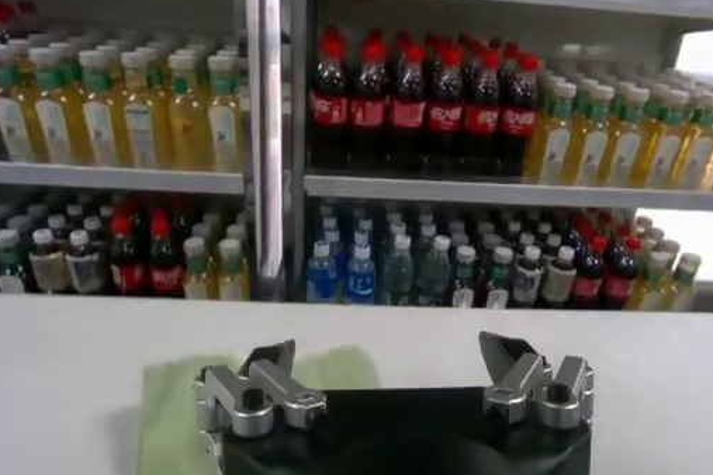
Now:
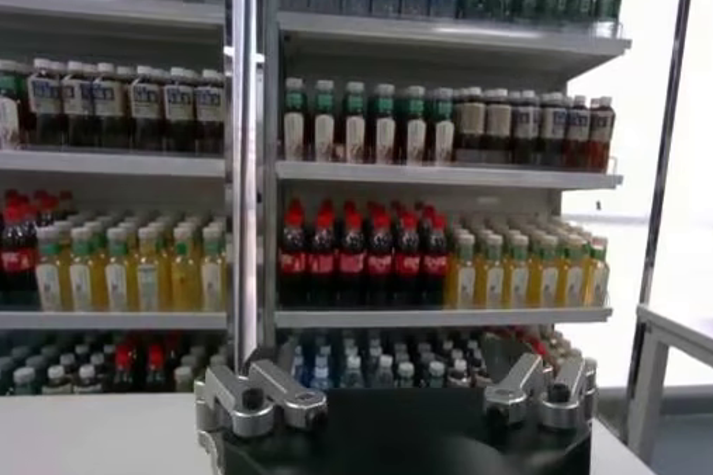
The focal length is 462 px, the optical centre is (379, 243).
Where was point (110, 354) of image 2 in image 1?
[107, 218]
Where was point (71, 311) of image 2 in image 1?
[48, 163]
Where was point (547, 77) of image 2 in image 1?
out of view
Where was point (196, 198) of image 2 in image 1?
[202, 23]
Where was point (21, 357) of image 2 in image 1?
[3, 216]
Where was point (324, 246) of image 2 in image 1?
[372, 90]
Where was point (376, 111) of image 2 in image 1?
out of view
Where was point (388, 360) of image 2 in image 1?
[445, 242]
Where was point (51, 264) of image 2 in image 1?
[10, 99]
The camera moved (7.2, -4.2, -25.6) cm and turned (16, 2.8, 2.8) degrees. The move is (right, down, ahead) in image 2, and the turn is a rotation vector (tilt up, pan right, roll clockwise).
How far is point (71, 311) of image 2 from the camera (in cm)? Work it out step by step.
Same point in image 1: (48, 163)
Lens distortion: small
Corrected for the turn = (48, 163) rotated by (-16, -2.8, -2.8) degrees = (14, 310)
Shift in x = 14 - 71 = -57 px
Pixels from centre = 14 - 379 = -365 px
Depth = (focal length * move right - pixels from centre * move ahead) / shift = (462 * 7.2 - (-365) * (-25.6)) / (-57) = (3326.4 - 9344) / (-57) = -6017.6 / (-57) = 105.6 cm
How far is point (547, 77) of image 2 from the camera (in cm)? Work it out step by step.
Same point in image 1: out of view, so can't triangulate
Depth ≈ 143.4 cm
